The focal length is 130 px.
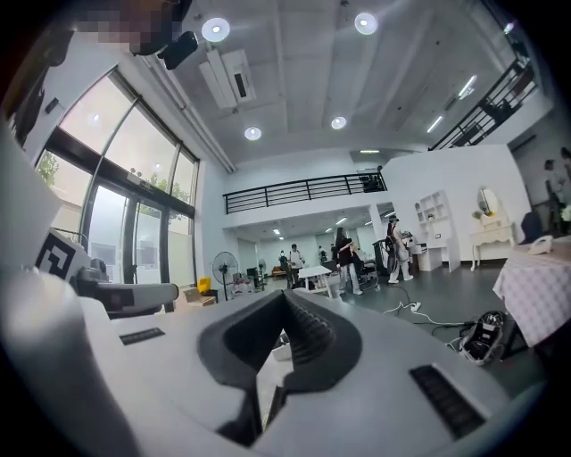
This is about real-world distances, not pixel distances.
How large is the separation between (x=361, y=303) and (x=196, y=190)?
487.0 cm

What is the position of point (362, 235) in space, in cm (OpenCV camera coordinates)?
(320.8, 41.5, 517.9)

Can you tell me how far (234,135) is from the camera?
4245mm

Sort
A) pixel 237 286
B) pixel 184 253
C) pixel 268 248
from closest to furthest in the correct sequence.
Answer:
pixel 184 253, pixel 237 286, pixel 268 248

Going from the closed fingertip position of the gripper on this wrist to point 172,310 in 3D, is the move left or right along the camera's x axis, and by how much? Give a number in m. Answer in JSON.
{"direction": "left", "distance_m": 2.205}

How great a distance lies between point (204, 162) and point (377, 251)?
19.091ft

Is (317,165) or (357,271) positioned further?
(317,165)

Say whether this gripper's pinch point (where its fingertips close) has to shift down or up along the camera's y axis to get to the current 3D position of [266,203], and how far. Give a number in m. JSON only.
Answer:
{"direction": "up", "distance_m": 0.819}

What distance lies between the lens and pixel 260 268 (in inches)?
230.63

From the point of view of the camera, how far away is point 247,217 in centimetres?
440.8

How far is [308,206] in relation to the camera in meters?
4.277

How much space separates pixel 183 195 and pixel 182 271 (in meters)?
1.979

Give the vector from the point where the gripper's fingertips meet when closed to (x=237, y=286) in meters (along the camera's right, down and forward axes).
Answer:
(-1.417, 1.759, 3.505)

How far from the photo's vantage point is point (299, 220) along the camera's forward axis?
15.635 feet

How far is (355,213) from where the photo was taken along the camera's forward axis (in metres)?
4.602

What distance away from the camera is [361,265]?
9.142 feet

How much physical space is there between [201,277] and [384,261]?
476.8cm

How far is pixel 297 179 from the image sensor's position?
454.1cm

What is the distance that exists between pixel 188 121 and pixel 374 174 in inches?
237.85

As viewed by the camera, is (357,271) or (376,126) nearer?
(357,271)

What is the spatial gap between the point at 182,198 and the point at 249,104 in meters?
3.455

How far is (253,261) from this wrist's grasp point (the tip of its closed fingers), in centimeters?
644.8

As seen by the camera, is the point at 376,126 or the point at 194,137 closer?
the point at 194,137

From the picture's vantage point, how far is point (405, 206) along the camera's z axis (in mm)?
3090

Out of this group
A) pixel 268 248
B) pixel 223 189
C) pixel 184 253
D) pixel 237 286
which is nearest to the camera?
pixel 184 253

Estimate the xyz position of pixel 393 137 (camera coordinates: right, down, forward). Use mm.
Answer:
(4445, -3681, 4096)

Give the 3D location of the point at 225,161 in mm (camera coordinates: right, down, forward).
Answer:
(-2166, -2284, 4265)
